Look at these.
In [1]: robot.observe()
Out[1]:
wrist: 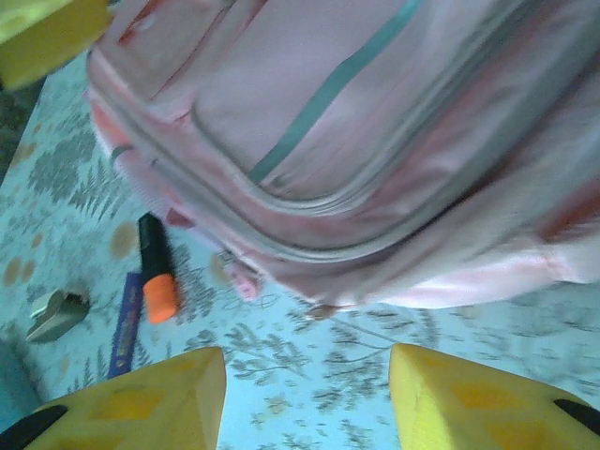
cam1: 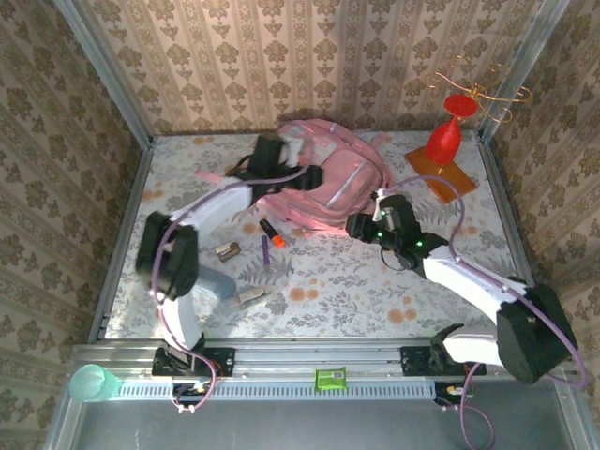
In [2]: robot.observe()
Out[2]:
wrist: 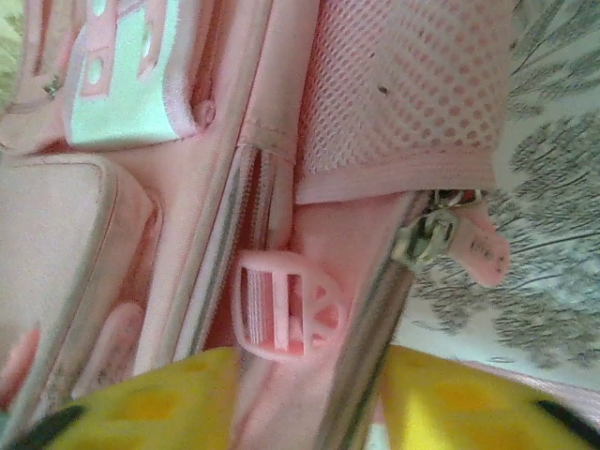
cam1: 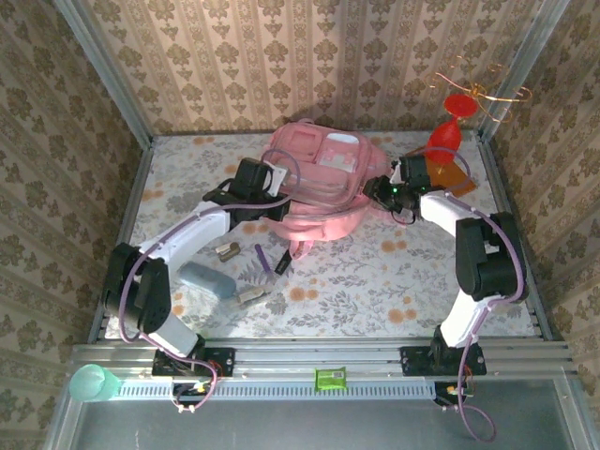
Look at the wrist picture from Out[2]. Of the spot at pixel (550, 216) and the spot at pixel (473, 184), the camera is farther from the spot at pixel (550, 216).
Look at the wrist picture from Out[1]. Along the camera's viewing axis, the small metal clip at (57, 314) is 13.4 in out.
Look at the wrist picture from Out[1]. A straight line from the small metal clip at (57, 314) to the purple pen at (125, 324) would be 3.4 in long.
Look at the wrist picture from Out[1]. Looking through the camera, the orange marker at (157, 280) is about 11.9 in away.
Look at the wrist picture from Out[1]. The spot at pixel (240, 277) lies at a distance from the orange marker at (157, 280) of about 3.4 in.
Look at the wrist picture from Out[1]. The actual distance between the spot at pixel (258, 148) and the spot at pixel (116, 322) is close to 9.0 in.
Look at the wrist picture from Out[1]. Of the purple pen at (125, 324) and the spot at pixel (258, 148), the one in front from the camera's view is the spot at pixel (258, 148).
